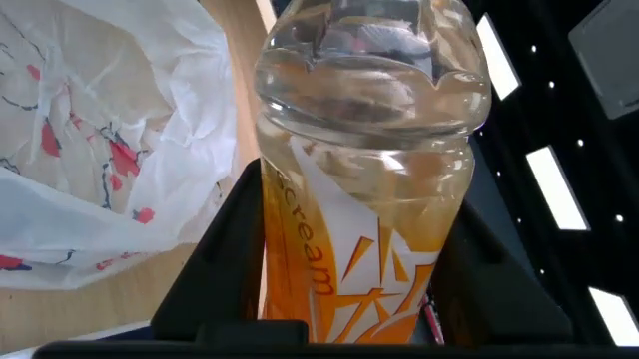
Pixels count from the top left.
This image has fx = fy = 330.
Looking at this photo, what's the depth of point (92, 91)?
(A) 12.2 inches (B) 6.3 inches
(A) 12.2 inches
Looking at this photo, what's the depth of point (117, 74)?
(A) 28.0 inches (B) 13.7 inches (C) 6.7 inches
(B) 13.7 inches
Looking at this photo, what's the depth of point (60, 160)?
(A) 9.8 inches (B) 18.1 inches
(A) 9.8 inches
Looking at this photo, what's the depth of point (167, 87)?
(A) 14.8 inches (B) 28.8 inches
(A) 14.8 inches
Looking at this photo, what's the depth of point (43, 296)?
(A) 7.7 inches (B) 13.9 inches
(A) 7.7 inches
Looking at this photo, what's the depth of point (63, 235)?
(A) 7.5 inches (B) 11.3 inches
(A) 7.5 inches
